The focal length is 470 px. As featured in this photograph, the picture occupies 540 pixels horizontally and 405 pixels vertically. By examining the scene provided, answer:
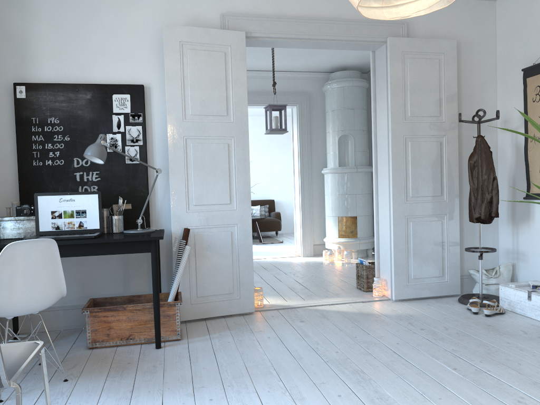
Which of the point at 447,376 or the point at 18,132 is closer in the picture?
the point at 447,376

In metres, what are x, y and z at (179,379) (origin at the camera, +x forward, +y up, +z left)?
(2.61, -0.94, 0.51)

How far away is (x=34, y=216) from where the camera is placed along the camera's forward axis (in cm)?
328

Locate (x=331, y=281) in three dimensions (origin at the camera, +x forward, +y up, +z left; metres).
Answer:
(5.24, -0.79, -0.69)

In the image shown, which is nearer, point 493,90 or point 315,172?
point 493,90

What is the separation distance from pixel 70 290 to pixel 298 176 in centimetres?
418

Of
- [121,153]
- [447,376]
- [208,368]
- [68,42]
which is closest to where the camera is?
[447,376]

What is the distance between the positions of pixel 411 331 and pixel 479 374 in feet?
2.64

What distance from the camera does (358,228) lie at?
22.1ft

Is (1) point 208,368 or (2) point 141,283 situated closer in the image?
(1) point 208,368

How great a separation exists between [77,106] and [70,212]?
88 centimetres

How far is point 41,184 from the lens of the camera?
3573mm

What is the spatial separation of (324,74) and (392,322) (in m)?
4.62

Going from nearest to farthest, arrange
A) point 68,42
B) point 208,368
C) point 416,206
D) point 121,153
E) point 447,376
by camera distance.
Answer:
1. point 447,376
2. point 208,368
3. point 121,153
4. point 68,42
5. point 416,206

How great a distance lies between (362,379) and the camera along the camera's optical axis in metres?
2.52

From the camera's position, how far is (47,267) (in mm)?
2530

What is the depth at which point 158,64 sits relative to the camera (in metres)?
3.78

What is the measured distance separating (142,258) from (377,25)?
2856 millimetres

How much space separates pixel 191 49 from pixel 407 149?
6.72 feet

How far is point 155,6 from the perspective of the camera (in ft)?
12.3

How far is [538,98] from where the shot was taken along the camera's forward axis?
390 cm

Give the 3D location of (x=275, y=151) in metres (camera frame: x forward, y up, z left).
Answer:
(11.17, 1.43, -0.12)

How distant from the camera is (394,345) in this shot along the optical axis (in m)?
3.06
